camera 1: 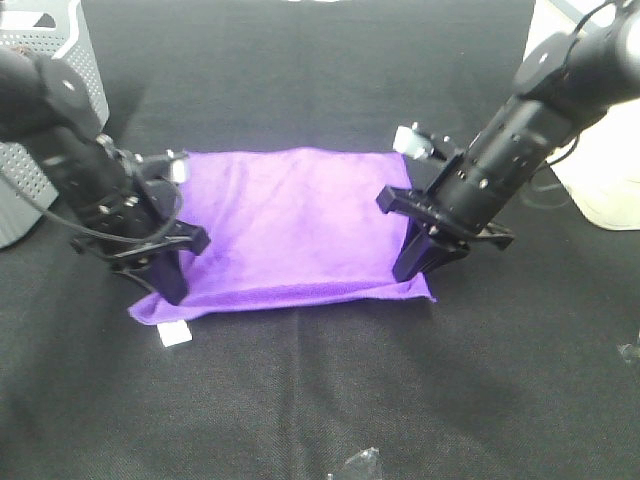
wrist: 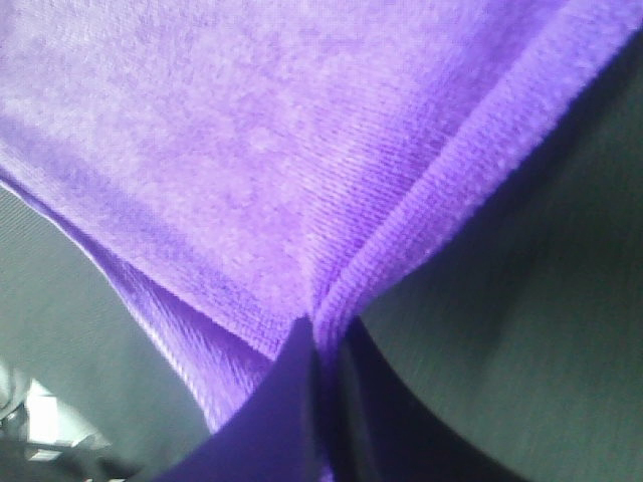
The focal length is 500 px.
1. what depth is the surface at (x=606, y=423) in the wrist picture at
roughly 141 mm
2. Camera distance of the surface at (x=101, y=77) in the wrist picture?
roughly 193 mm
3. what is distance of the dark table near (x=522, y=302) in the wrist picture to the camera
roughly 142 mm
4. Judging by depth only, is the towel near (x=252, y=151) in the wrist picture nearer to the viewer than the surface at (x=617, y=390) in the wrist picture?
no
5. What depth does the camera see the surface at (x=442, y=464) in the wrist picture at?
roughly 63 mm
